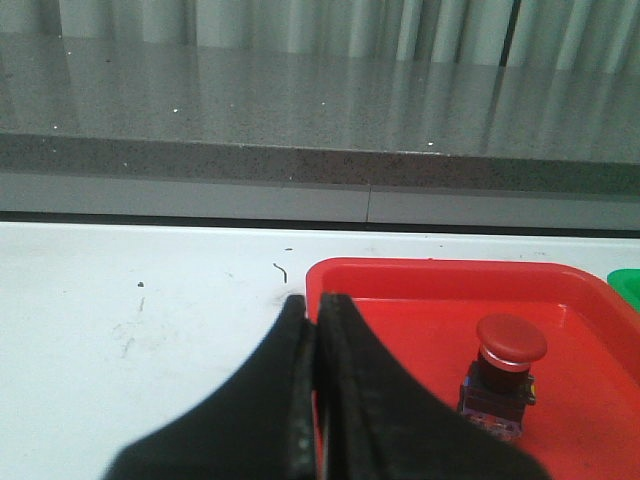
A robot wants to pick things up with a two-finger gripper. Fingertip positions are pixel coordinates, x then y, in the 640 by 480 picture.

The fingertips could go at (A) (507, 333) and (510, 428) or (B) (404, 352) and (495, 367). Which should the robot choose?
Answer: A

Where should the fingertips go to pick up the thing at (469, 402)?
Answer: [[450, 354], [555, 393]]

